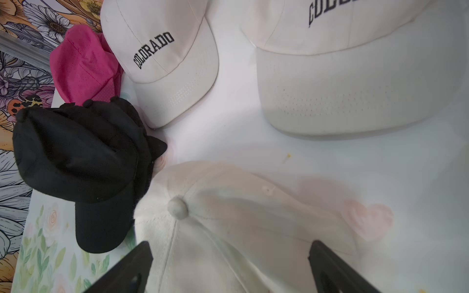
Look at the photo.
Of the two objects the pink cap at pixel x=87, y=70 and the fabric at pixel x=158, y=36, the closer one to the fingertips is the fabric.
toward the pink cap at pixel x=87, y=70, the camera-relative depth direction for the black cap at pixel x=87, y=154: farther
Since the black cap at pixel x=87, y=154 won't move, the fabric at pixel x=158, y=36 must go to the left in the image to meet it.
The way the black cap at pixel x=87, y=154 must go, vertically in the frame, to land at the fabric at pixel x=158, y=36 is up.
